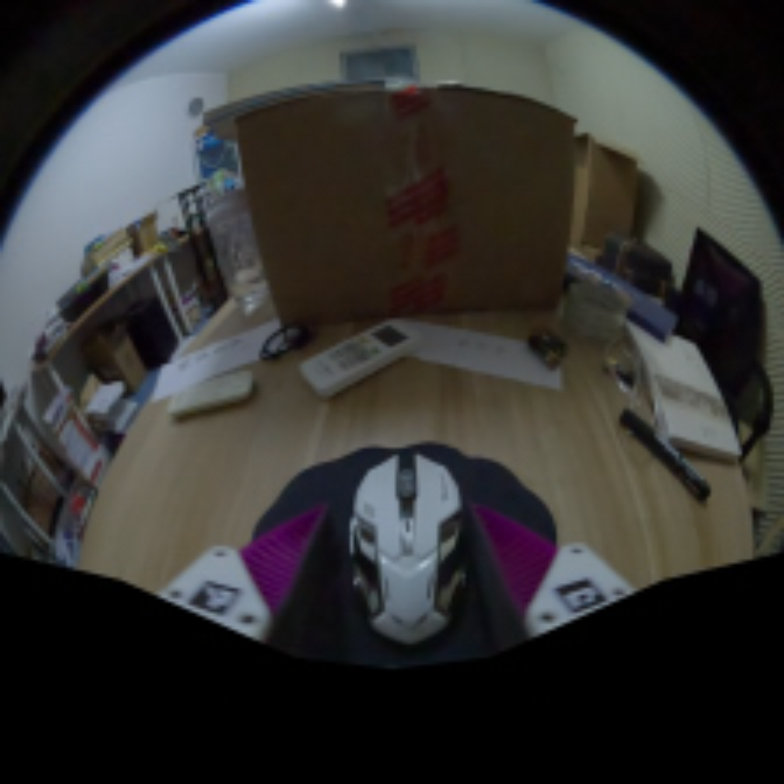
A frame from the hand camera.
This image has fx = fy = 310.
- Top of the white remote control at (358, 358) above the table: 2.0 centimeters
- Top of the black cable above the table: 1.6 centimeters
